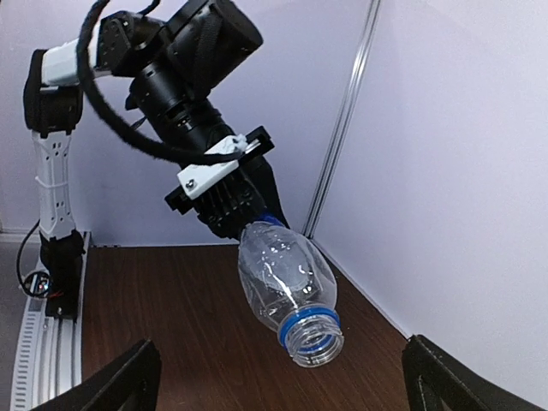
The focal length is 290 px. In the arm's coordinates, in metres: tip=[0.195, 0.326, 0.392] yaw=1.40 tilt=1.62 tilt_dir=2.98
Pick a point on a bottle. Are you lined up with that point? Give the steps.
Bottle: pixel (286, 276)
Going straight down, the gripper lands: below the picture
Offset right in the picture ≈ 0.003 m
Offset up in the picture ≈ 0.057 m
Picture right, in the arm's axes = (cos(yaw), sin(yaw)) = (cos(1.40), sin(1.40)) = (0.170, 0.985)
Picture up, in the arm's axes = (-sin(yaw), cos(yaw)) = (-0.985, 0.170)
Move = offset right × picture right + offset up × picture up = 0.003 × (0.170, 0.985) + 0.057 × (-0.985, 0.170) = (-0.056, 0.013) m
New position = tip + move = (0.195, 0.326) + (-0.056, 0.013) = (0.139, 0.339) m
Distance to move = √((-0.056)² + 0.013²) = 0.057 m
Lined up (within 0.02 m)? 0.057 ≥ 0.02, so no
